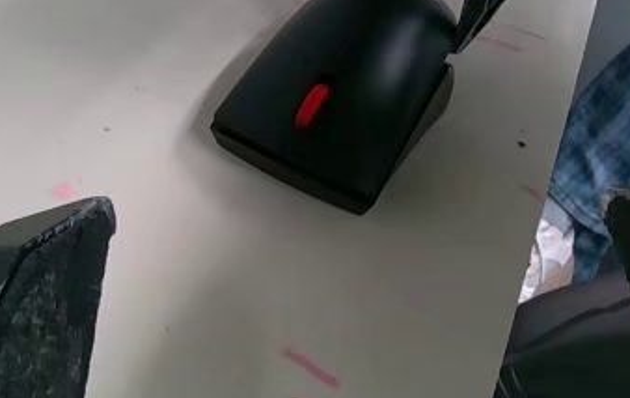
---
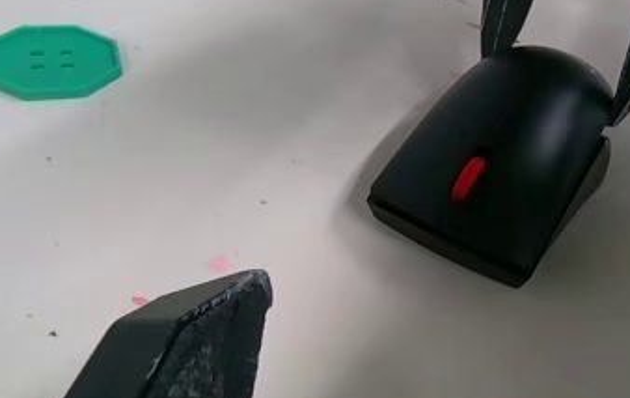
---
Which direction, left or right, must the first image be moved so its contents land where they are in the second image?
right
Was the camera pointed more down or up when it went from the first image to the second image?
up
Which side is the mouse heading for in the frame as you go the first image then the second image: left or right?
right
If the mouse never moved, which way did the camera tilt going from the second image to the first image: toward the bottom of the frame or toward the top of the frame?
toward the bottom of the frame
